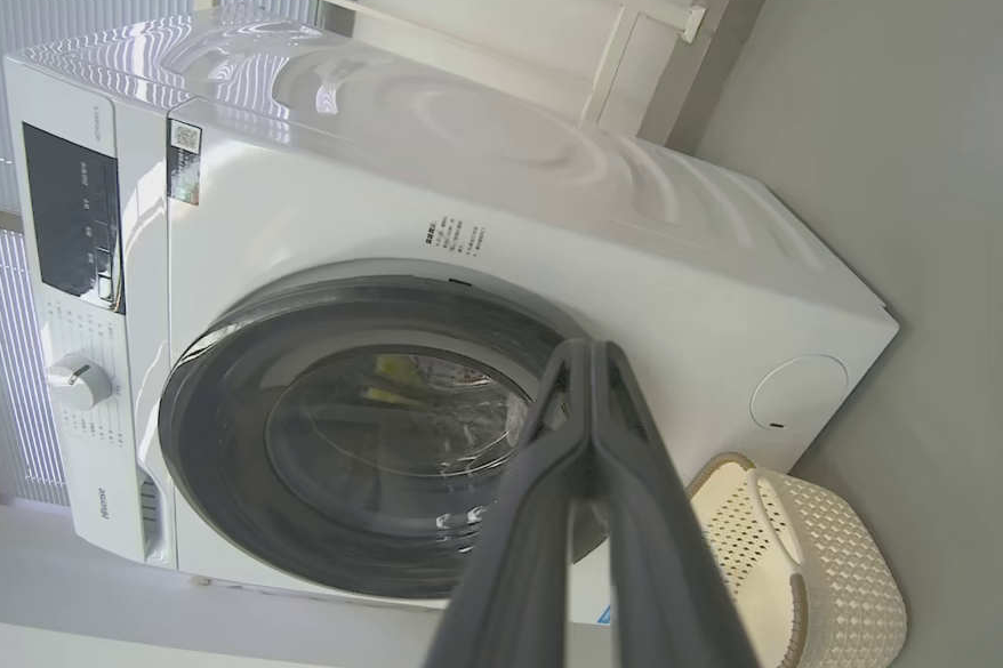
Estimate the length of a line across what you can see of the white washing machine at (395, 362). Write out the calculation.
Real span ≈ 60.0 cm
Edge pixels: (320, 593), (486, 88)
Span in pixels = √((486 − 320)² + (593 − 88)²) = 532 px
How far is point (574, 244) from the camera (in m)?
0.462
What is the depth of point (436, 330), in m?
0.455
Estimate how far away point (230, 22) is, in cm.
59.8
